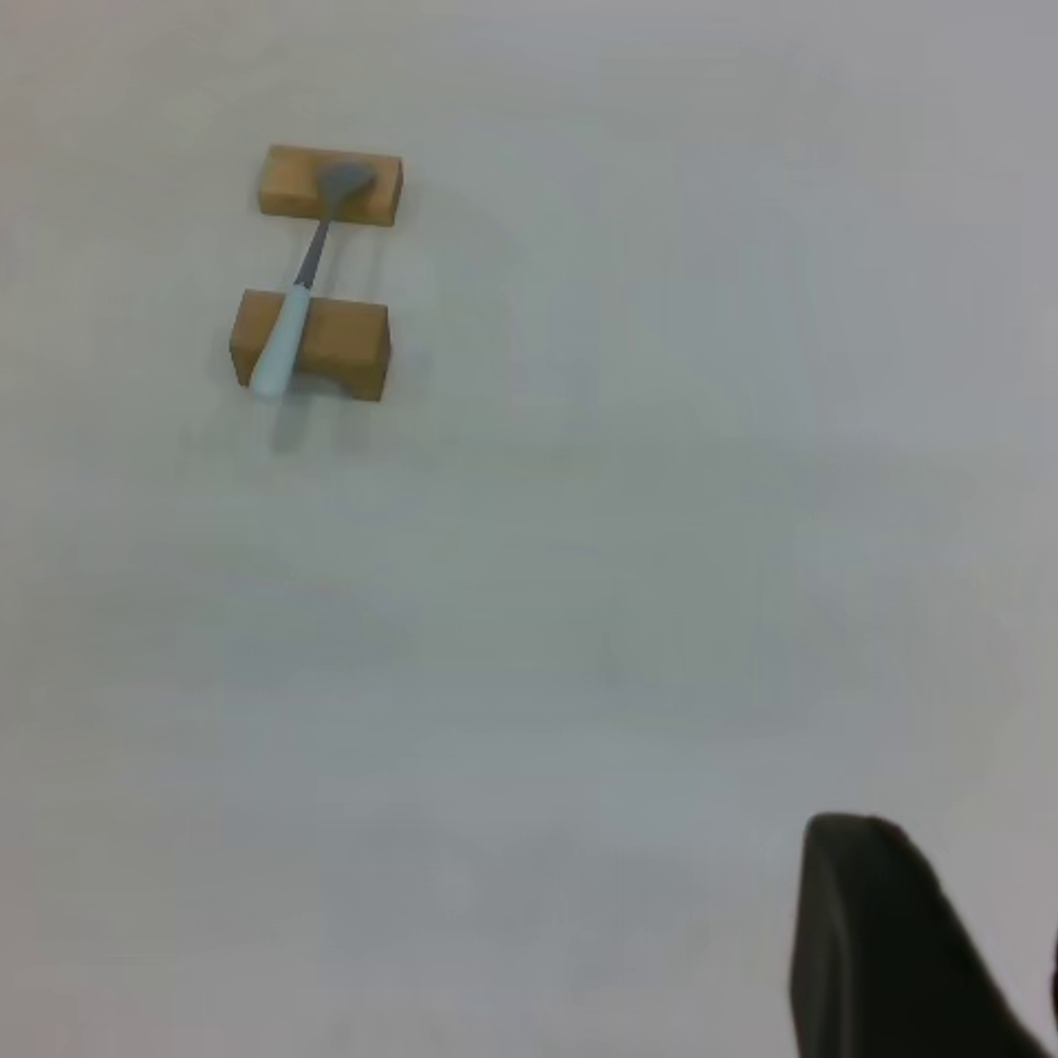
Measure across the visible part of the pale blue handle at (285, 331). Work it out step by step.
Actual size ~ 4.9 cm
Edges: (264, 395), (301, 284)
Apparent size = sqrt((301 - 264)**2 + (395 - 284)**2) = 117 px
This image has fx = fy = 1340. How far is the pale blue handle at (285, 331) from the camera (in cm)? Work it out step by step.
Distance from the camera = focal length * actual size / apparent size = 1340 * 4.9 / 117 = 56.1 cm
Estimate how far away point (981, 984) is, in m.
0.093
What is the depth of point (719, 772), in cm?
48.7
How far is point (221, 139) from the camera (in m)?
0.643
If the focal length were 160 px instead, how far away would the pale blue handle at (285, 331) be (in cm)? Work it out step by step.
Distance from the camera = focal length * actual size / apparent size = 160 * 4.9 / 117 = 6.7 cm
